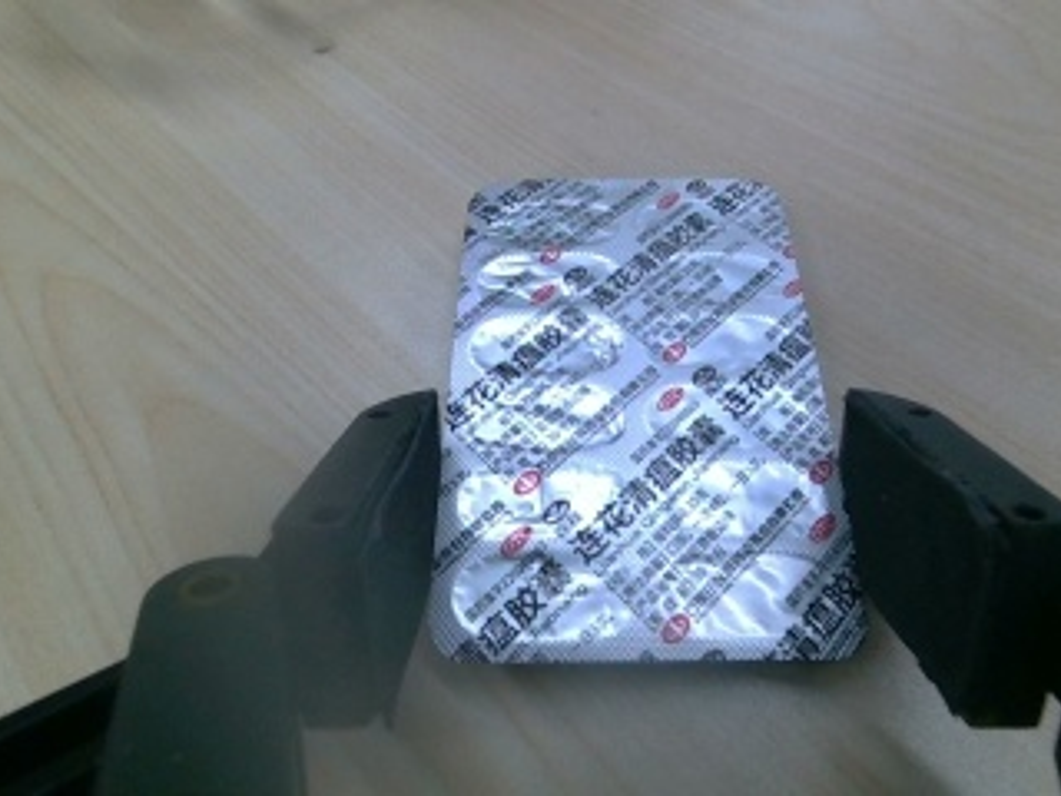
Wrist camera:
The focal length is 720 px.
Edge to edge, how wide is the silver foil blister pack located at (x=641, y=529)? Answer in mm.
51 millimeters
